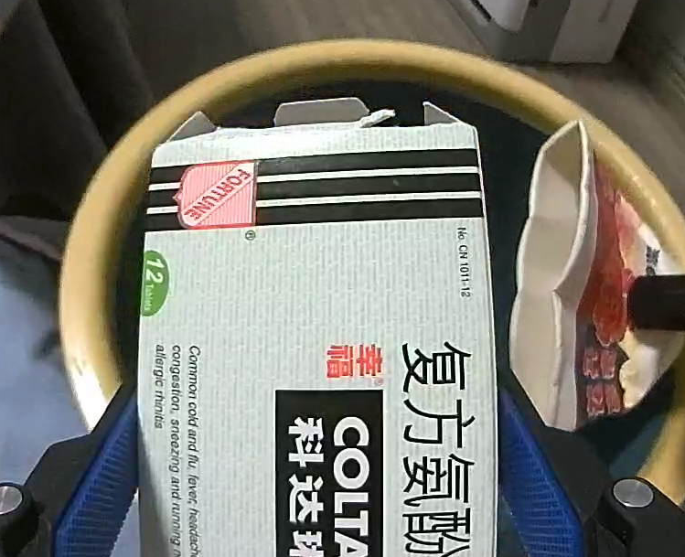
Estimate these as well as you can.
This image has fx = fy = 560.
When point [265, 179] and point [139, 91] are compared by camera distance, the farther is point [139, 91].
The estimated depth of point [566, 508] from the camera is 7.4 cm.
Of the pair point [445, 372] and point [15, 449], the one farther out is point [15, 449].
